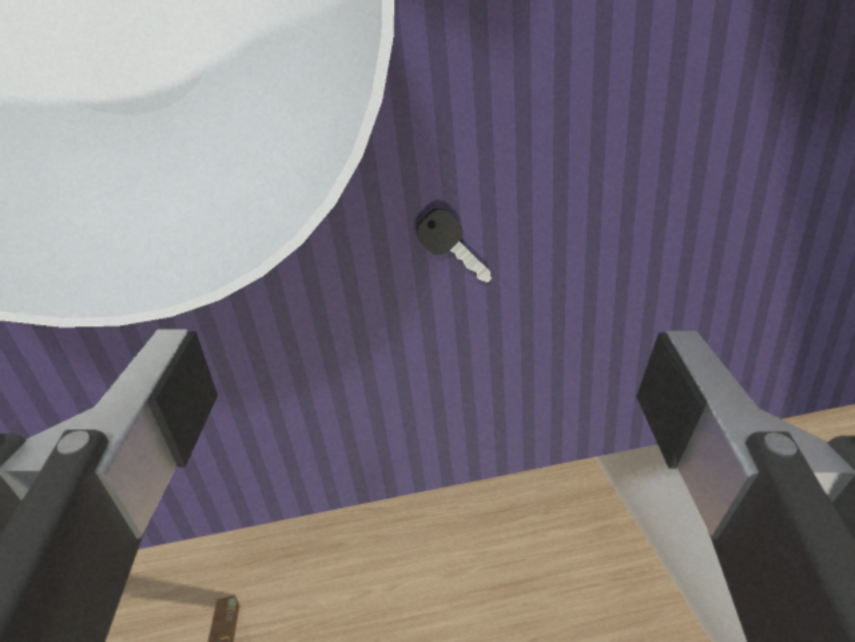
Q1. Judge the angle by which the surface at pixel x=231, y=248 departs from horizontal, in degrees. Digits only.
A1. 67

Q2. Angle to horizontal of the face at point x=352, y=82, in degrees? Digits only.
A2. 67

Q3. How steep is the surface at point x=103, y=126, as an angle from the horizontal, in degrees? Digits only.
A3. 13

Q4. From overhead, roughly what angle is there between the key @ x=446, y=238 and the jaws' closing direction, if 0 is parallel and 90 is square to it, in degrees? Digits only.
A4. 46

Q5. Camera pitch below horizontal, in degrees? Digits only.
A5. 61

